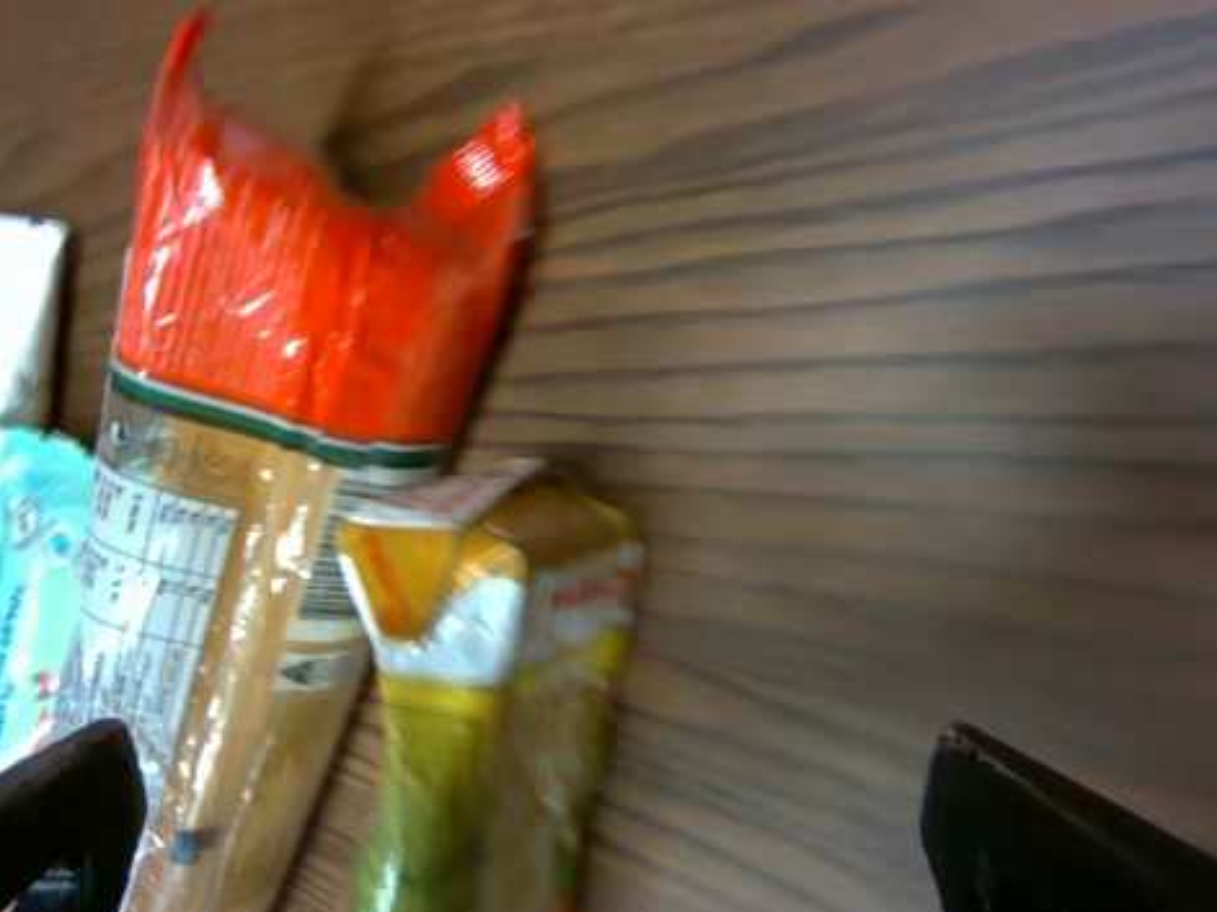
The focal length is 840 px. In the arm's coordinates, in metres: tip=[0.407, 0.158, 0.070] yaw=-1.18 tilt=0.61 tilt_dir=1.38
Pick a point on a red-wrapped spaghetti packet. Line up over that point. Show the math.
Red-wrapped spaghetti packet: pixel (308, 324)
Spot straight below the gripper: (731, 604)
Error right in the image ≈ -0.069 m
Error up in the image ≈ 0.053 m
Image right, in the arm's axes = (cos(yaw), sin(yaw)) = (cos(-1.18), sin(-1.18)) = (0.381, -0.925)
Image up, in the arm's axes = (-sin(yaw), cos(yaw)) = (0.925, 0.381)
Move = error right · image right + error up · image up = -0.069 · (0.381, -0.925) + 0.053 · (0.925, 0.381) = (0.023, 0.084) m
New position = tip + move = (0.407, 0.158) + (0.023, 0.084) = (0.430, 0.242) m
Distance to move = √(0.023² + 0.084²) = 0.087 m
Already lined up (within 0.02 m)? 0.087 ≥ 0.02, so no
